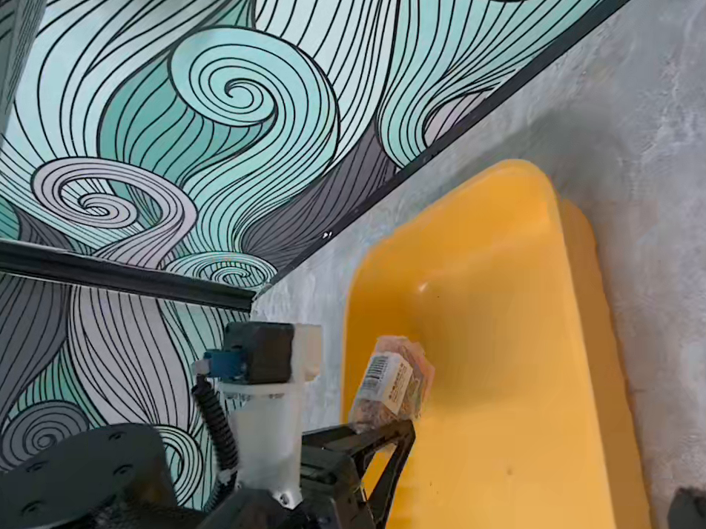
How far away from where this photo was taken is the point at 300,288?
730 millimetres

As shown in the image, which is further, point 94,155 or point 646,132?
point 94,155

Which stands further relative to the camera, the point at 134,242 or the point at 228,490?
the point at 134,242

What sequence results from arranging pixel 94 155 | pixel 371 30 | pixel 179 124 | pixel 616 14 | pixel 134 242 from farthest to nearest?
pixel 134 242 > pixel 94 155 > pixel 179 124 > pixel 371 30 > pixel 616 14

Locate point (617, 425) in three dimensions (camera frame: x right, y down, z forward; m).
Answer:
(0.148, 0.085, 0.261)

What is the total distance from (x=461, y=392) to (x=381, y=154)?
30.3cm

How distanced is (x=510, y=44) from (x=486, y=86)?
54 mm

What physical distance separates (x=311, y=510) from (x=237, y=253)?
0.584m

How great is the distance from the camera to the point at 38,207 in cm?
73.9

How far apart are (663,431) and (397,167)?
0.429m

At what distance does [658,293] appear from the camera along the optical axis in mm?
288

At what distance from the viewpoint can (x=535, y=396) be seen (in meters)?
0.348

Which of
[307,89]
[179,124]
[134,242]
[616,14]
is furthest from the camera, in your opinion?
[134,242]

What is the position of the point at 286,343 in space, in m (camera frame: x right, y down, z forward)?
(-0.034, 0.041, 0.300)

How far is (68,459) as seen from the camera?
9.28 inches

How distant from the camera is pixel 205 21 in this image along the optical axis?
0.473 metres

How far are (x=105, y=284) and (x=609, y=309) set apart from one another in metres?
0.772

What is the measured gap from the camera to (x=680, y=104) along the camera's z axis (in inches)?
11.73

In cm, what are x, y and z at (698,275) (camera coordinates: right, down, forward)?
(20.8, 0.7, 26.8)

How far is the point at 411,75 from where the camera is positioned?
0.504 m

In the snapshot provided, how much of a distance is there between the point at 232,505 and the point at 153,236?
0.750 m

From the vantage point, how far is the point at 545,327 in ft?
1.156

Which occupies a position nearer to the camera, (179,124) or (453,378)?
(453,378)
